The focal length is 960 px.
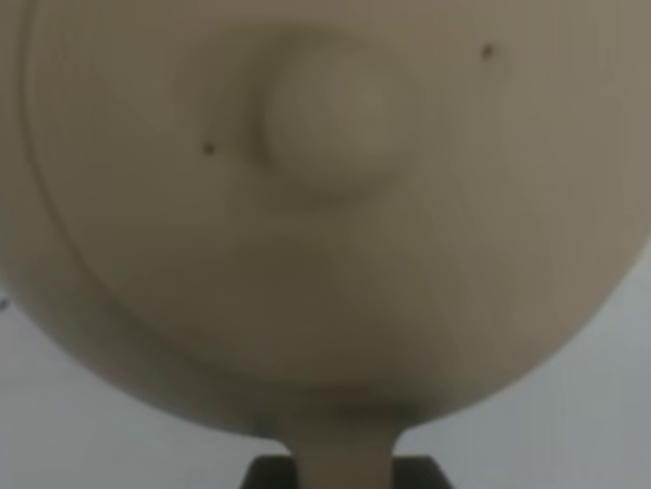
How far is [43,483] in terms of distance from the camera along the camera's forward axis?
0.248 m

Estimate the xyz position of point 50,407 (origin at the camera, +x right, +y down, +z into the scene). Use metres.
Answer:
(-0.067, 0.040, 0.236)

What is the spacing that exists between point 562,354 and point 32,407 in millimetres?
130

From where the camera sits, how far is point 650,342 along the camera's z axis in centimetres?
23.7

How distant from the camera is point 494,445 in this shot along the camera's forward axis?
0.824 feet

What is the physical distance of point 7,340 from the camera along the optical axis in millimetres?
225

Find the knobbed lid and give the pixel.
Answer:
(324, 121)

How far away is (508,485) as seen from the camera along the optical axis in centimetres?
25.9

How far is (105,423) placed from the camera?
238 mm

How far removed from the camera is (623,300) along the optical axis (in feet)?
0.756

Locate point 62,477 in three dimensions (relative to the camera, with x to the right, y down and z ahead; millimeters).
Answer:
(-67, 59, 247)

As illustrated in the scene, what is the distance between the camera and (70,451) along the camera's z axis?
0.796 ft
